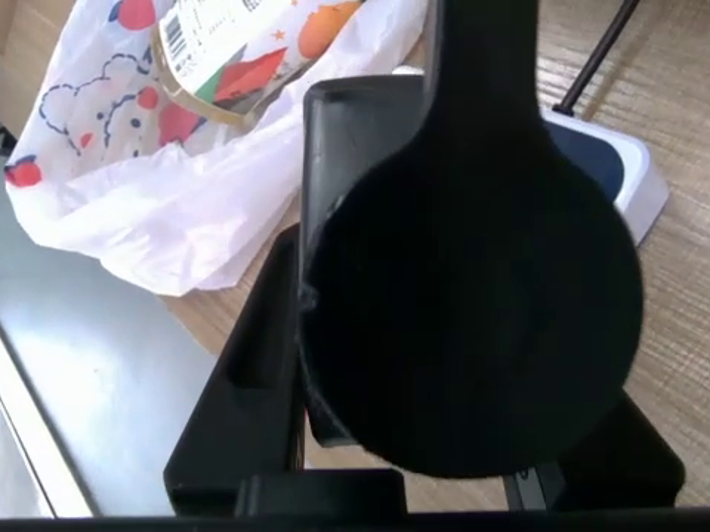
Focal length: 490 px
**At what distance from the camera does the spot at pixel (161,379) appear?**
The camera's distance to the spot at pixel (161,379) comes out to 152.2 centimetres.

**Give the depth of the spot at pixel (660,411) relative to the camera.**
The depth of the spot at pixel (660,411) is 18.1 centimetres.

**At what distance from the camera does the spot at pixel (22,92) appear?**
The camera's distance to the spot at pixel (22,92) comes out to 52.6 centimetres.

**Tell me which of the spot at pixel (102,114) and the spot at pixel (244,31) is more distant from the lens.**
Depth comparison of the spot at pixel (102,114) and the spot at pixel (244,31): the farther is the spot at pixel (102,114).

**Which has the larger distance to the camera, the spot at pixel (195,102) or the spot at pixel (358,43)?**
Of the spot at pixel (195,102) and the spot at pixel (358,43), the one farther from the camera is the spot at pixel (195,102).

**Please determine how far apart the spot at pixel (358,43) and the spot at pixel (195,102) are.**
The estimated distance from the spot at pixel (195,102) to the spot at pixel (358,43) is 10.0 centimetres.

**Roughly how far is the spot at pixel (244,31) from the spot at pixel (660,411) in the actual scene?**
The distance from the spot at pixel (244,31) to the spot at pixel (660,411) is 24.8 centimetres.

